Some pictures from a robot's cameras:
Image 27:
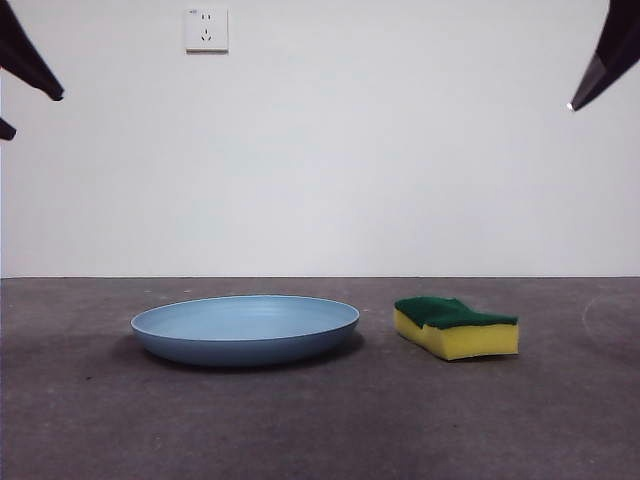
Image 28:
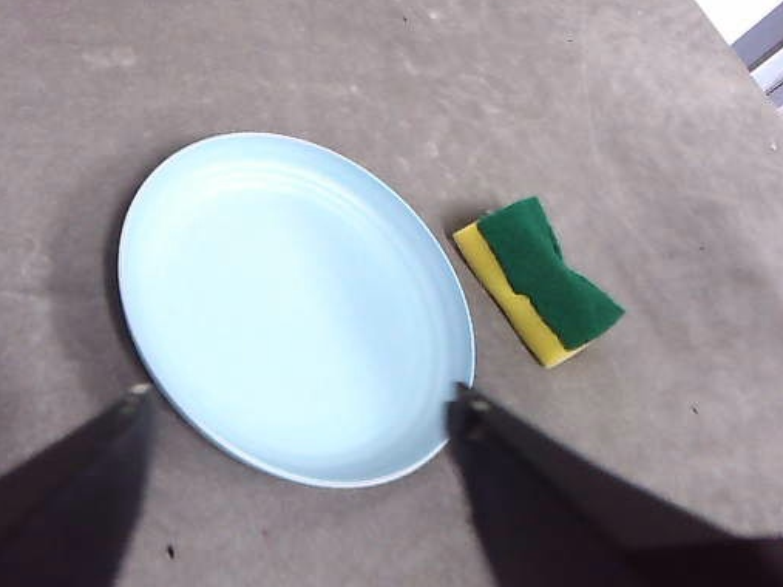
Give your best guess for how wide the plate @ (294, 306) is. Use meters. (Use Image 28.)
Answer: 0.205 m
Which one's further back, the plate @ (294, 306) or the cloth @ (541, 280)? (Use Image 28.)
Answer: The cloth
